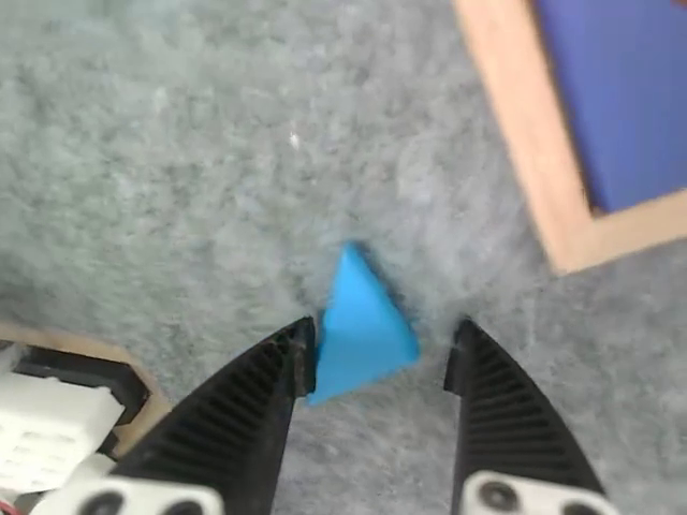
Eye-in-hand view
please estimate depth for the blue triangle at x=360, y=327
Reply in plain English.
Answer: It's about 112 millimetres away.
Depth reading at the spot at pixel x=81, y=107? Reply in plain English.
Answer: 99 millimetres.
the depth at the spot at pixel x=473, y=365? Reply in plain English.
Answer: I'd say 103 millimetres.
Along the viewing direction, how far away is the spot at pixel x=165, y=126? Reply in plain English.
Answer: Approximately 100 millimetres.
